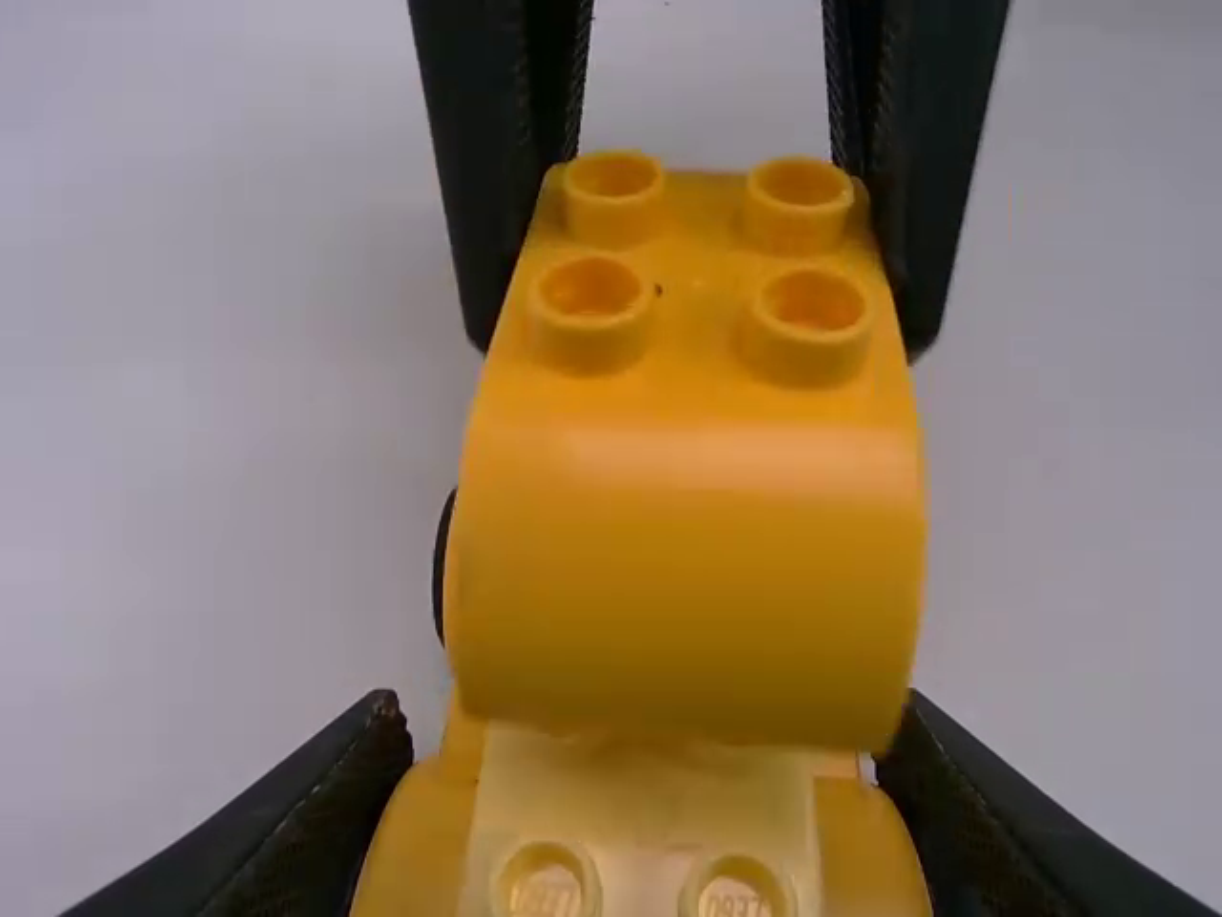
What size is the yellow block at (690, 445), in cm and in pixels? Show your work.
Real size ~ 5.1 cm
Edges: (674, 734), (707, 174)
Apparent size = sqrt((707 - 674)**2 + (734 - 174)**2) = 561 px
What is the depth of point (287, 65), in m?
0.253
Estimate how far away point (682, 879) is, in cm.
6.1
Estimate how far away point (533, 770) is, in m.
0.066
